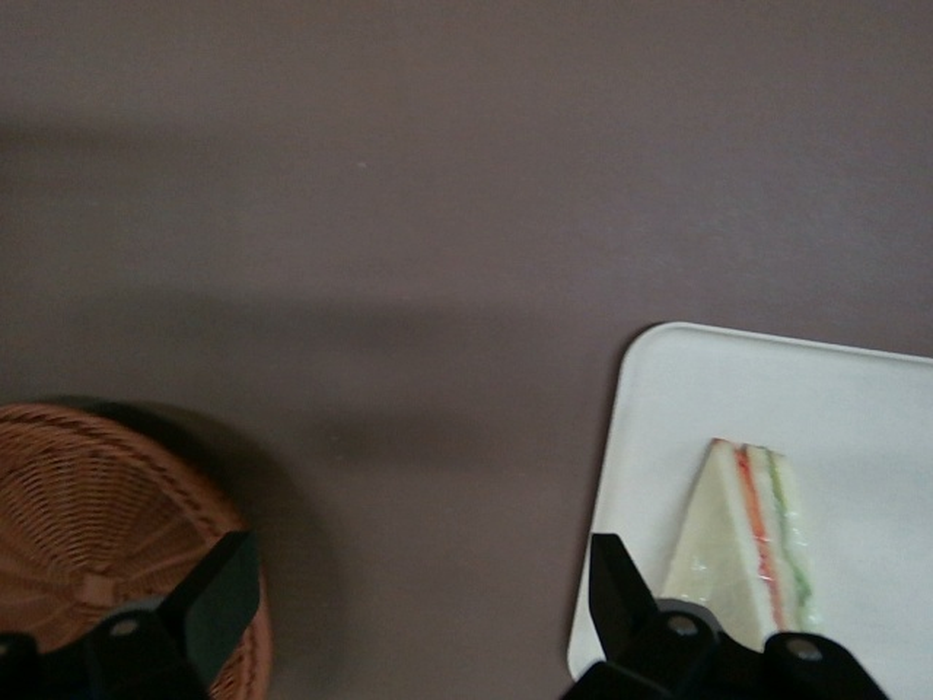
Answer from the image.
[INFO] the basket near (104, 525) left-right offset relative to the gripper: Left by 248 millimetres
[INFO] claw tip to the sandwich distance: 267 millimetres
[INFO] finger-to-tray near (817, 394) gap: 297 millimetres
